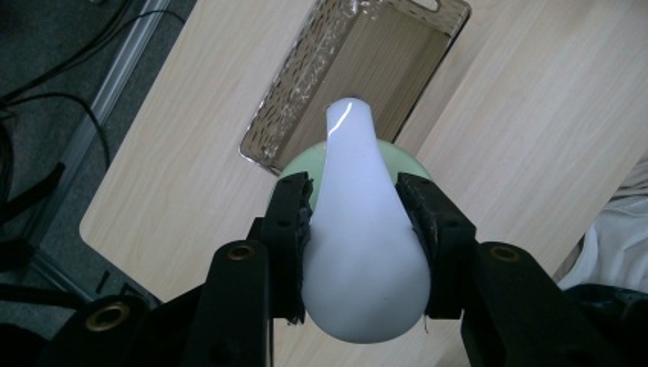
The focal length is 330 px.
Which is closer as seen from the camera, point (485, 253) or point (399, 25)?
point (485, 253)

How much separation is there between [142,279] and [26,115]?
4.003 ft

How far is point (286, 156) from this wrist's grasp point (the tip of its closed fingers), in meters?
0.354

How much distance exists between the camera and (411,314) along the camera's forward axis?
7.8 centimetres

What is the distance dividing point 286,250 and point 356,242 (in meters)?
0.018

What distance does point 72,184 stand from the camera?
1.240m

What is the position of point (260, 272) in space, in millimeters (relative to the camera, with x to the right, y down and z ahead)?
(-13, 18, 65)

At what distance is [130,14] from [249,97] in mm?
1024

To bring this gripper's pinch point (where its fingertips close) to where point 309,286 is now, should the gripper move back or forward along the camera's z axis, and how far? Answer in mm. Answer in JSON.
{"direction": "back", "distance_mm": 32}

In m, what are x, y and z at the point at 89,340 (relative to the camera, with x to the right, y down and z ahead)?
(-0.037, 0.025, 0.052)

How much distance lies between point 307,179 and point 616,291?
0.444m

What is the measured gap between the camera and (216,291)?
0.060 m

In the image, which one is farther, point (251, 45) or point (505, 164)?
point (251, 45)

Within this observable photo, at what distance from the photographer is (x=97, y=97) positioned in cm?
120.8

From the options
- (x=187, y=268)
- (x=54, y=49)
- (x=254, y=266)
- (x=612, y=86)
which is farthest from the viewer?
(x=54, y=49)

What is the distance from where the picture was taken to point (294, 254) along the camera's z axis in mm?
78

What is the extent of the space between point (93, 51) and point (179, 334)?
4.881 feet

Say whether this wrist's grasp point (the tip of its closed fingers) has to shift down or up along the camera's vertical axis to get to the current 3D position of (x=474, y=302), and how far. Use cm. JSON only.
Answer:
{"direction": "down", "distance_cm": 1.8}

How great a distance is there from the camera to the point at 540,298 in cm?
5.8

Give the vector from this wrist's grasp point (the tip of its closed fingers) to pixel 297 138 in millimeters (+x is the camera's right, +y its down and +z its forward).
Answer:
(-47, -70, 342)

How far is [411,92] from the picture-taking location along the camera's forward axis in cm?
42.9

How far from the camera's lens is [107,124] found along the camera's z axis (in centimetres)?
120.5

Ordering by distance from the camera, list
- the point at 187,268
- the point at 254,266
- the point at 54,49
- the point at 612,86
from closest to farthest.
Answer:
the point at 254,266, the point at 612,86, the point at 187,268, the point at 54,49

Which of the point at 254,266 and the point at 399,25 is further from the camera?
the point at 399,25

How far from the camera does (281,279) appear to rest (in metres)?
0.080

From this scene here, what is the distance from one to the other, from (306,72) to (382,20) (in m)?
0.120

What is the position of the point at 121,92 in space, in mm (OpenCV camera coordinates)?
(-732, -330, 1189)
